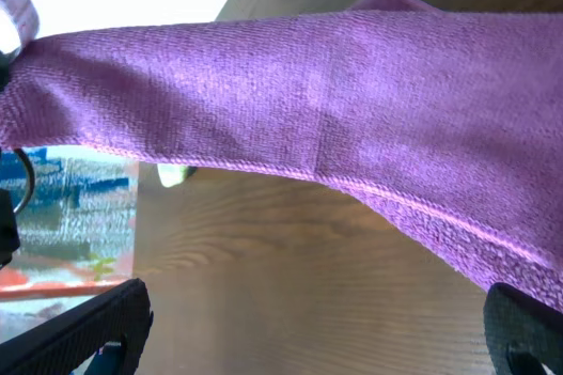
I need the distance between the fingertips and the cloth @ <469, 118>.
Answer: around 8.6 cm
